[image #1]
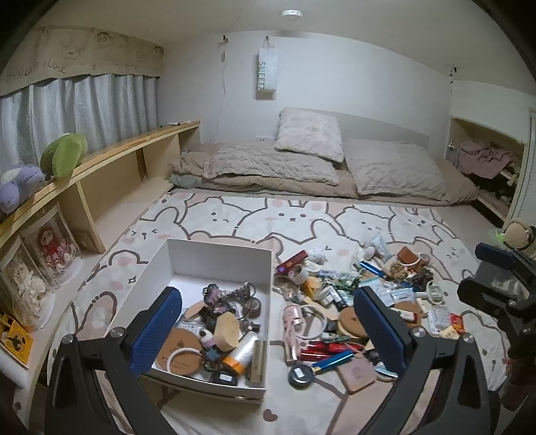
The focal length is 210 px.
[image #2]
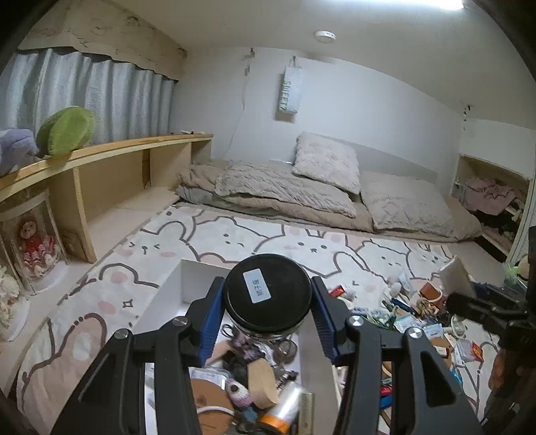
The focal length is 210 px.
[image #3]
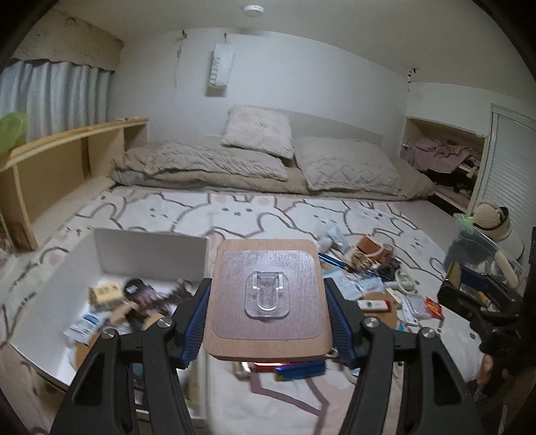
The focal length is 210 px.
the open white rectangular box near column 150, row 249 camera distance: 35.9cm
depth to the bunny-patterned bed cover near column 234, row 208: 74.3cm
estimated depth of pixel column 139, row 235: 34.2cm
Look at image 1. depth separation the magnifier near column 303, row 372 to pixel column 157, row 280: 10.7cm
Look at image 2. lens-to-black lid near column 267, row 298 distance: 10.4cm
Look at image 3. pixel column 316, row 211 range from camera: 81.2cm
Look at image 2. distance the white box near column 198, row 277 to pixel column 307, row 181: 78.1cm
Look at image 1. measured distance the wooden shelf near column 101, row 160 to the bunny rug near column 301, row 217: 75.1cm
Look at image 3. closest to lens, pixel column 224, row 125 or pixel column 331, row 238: pixel column 331, row 238
